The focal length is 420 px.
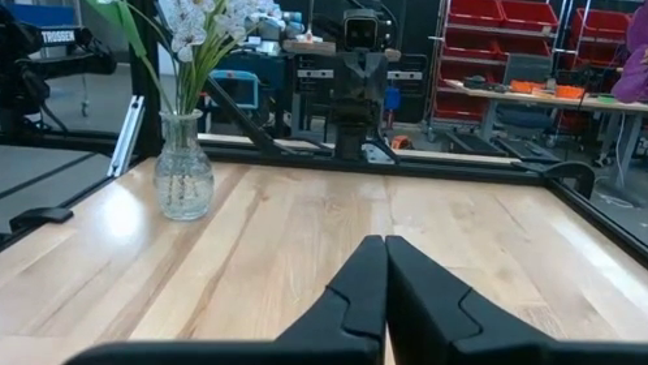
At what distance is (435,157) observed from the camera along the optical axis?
823 mm

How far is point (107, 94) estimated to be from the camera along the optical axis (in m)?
4.661

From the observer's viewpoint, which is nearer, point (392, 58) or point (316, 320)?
point (316, 320)

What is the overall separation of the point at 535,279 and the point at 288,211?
1.042 ft

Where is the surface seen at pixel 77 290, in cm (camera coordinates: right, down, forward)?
(-22.5, 9.8, 39.4)

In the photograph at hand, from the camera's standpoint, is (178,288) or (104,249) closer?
(178,288)

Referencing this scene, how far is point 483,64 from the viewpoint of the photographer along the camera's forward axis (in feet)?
13.465

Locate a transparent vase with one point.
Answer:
(184, 168)

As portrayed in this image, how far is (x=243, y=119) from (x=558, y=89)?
2.893 metres

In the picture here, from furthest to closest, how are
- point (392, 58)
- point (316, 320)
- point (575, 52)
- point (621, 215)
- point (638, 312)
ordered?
point (575, 52), point (621, 215), point (392, 58), point (638, 312), point (316, 320)

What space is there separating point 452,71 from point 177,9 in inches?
163.88

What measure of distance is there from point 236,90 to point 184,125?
2239mm

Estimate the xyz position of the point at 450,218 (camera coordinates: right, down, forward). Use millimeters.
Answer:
(182, 51, 595)

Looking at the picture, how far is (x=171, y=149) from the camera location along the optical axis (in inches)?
20.35

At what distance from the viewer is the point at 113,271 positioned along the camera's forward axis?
426 millimetres

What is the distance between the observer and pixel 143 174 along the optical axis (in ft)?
2.249

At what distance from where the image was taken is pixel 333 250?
0.489 metres

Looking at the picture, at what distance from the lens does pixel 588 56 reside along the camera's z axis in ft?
13.279
